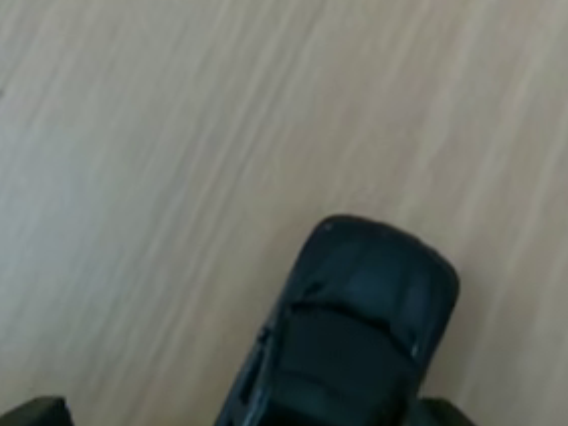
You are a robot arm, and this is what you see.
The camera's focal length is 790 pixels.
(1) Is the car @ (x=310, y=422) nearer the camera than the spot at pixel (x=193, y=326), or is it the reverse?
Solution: the car @ (x=310, y=422)
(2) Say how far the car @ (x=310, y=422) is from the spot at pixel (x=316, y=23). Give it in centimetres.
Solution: about 7.5 cm
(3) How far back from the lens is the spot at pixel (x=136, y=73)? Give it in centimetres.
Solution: about 15.3 cm
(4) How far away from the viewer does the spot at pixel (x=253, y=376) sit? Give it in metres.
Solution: about 0.126 m
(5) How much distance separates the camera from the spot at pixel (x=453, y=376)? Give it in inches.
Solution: about 5.4 in
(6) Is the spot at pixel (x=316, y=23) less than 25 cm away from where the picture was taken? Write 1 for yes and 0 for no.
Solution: 1
